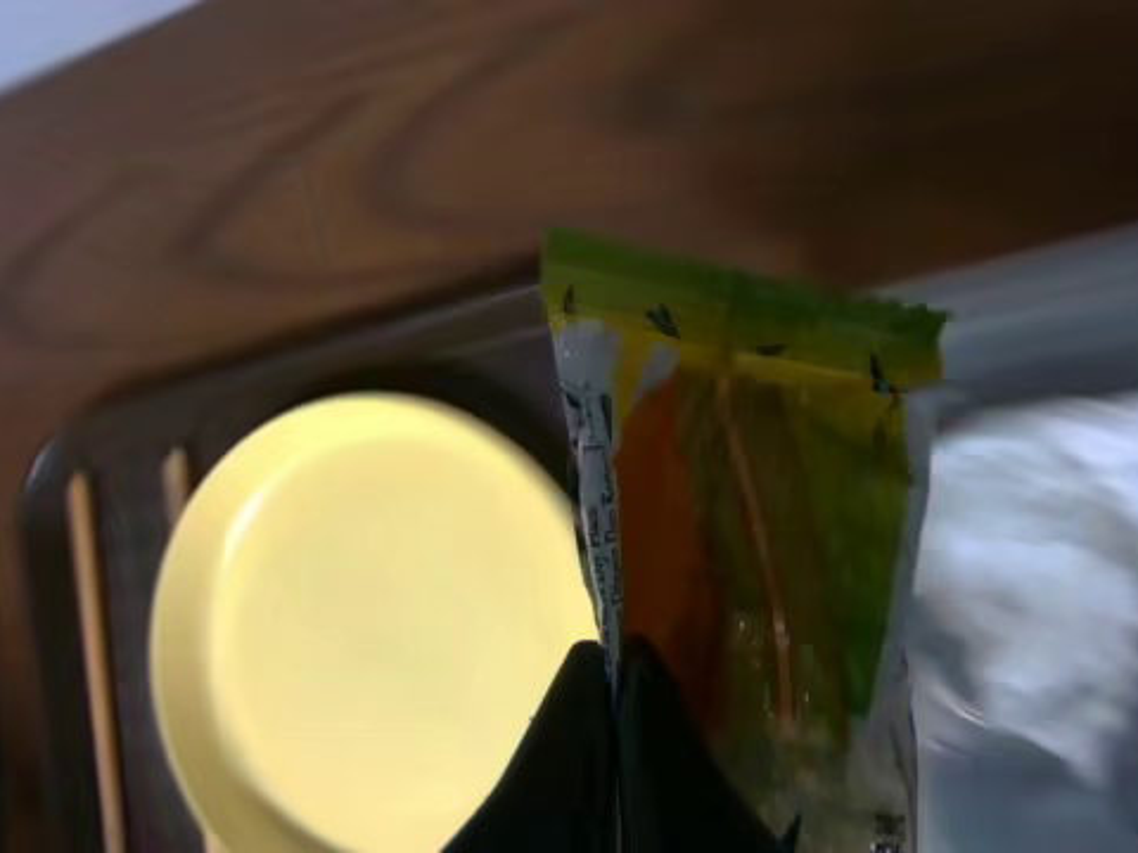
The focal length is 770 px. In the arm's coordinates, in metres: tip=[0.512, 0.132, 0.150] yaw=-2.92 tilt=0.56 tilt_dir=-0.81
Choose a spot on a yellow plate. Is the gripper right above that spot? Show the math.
Yellow plate: pixel (375, 612)
Where the gripper would land: (749, 558)
Error right in the picture ≈ -0.133 m
Error up in the picture ≈ -0.025 m
Picture right, in the arm's axes = (cos(yaw), sin(yaw)) = (cos(-2.92), sin(-2.92)) = (-0.976, -0.220)
Picture up, in the arm's axes = (-sin(yaw), cos(yaw)) = (0.220, -0.976)
Move = error right × picture right + error up × picture up = -0.133 × (-0.976, -0.220) + (-0.025) × (0.220, -0.976) = (0.124, 0.054) m
Goal = tip + move = (0.512, 0.132) + (0.124, 0.054) = (0.636, 0.186) m
Distance to move = √(0.124² + 0.054²) = 0.135 m
Lined up (within 0.02 m)? 0.135 ≥ 0.02, so no
